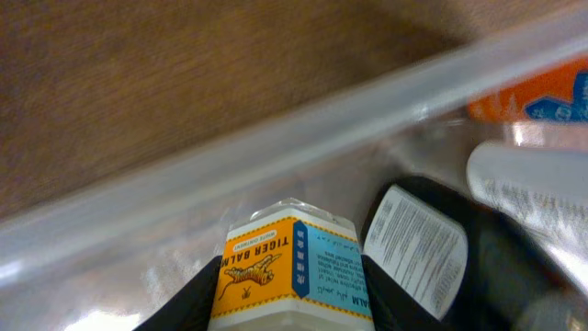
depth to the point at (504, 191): 12.6cm
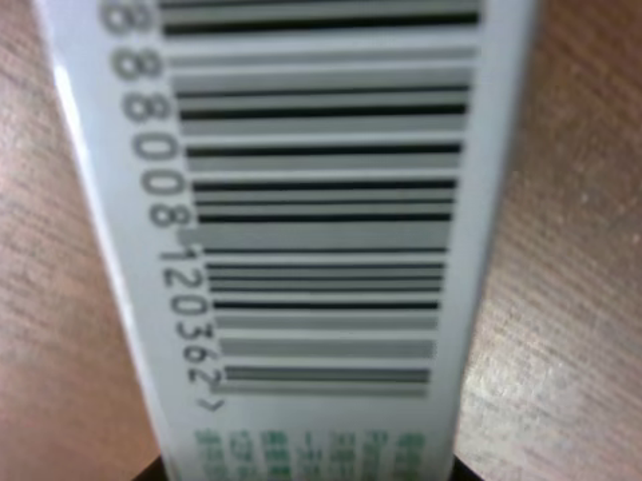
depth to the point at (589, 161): 7.2cm
